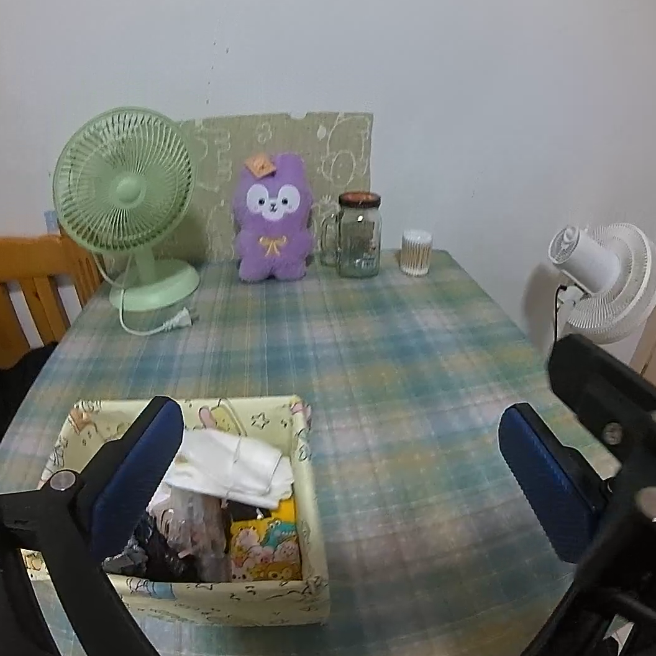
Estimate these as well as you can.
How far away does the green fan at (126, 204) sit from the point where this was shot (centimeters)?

46.1 cm

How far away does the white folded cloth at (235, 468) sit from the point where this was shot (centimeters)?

22.6 cm

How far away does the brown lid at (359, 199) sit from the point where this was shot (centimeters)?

63.3 cm

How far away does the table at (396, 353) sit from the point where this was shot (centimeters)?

49.2 cm

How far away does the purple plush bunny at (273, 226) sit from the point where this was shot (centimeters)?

63.5 cm

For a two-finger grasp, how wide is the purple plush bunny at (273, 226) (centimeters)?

13.6 cm

